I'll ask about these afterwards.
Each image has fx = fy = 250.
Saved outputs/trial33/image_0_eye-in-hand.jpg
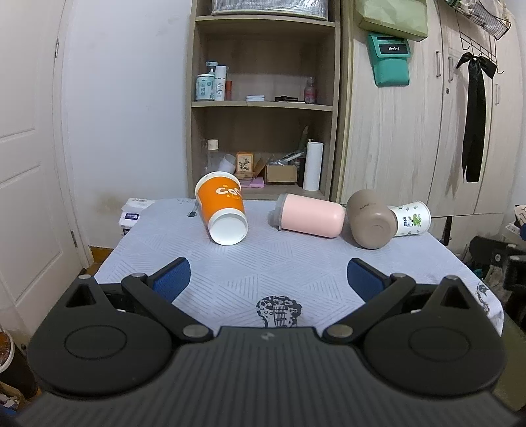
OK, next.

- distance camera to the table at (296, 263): 34 centimetres
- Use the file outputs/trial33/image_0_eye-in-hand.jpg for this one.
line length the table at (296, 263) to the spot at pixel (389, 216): 16 centimetres
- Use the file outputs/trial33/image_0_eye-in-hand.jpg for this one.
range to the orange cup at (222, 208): 36 centimetres
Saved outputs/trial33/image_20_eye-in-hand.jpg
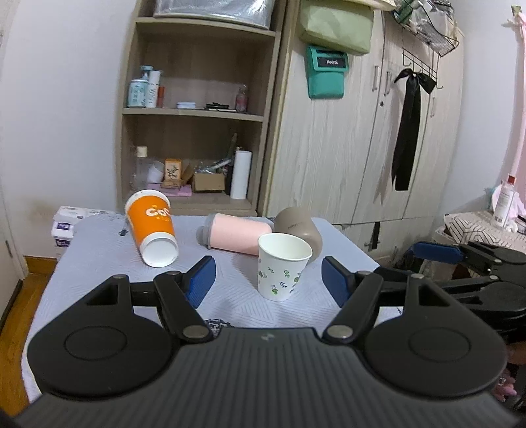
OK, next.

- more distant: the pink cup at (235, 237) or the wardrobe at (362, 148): the wardrobe
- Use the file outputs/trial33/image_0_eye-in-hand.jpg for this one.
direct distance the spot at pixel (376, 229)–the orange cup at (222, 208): 24 centimetres
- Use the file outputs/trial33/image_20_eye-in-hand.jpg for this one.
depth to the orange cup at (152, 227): 34 centimetres
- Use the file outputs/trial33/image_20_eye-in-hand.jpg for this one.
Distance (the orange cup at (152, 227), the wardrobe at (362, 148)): 77 centimetres
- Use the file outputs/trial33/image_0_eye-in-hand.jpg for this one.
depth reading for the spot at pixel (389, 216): 35 centimetres
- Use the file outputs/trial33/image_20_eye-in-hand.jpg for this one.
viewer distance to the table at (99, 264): 31 centimetres
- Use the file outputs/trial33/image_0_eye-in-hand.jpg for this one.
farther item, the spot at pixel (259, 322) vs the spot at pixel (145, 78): the spot at pixel (145, 78)
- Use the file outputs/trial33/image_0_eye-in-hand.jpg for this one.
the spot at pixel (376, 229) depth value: 35 centimetres
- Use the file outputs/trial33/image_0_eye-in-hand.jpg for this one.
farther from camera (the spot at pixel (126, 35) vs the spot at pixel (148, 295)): the spot at pixel (126, 35)
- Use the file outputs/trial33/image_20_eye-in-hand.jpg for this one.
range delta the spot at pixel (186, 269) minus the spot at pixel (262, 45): -41 centimetres
